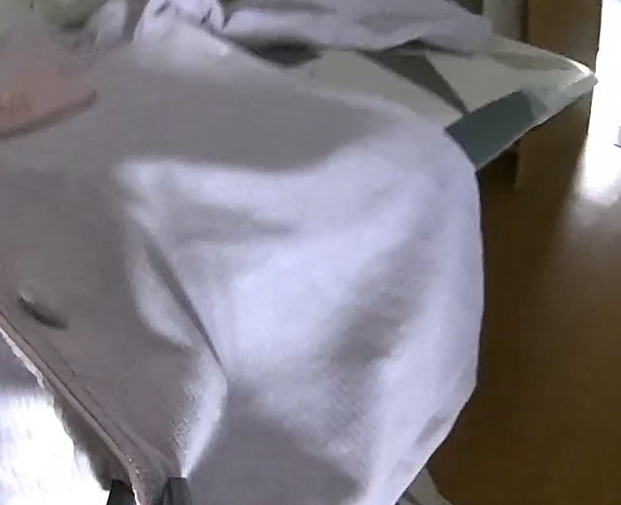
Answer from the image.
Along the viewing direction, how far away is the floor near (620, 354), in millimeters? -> Looks like 1232 mm.
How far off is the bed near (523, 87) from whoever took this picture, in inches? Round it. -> It's 17 in away.
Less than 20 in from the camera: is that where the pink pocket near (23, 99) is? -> yes
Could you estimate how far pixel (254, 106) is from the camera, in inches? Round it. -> Approximately 14 in.
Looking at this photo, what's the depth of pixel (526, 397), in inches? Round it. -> I'd estimate 44 in.
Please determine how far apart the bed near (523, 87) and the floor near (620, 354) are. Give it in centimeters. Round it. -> It's about 102 cm.
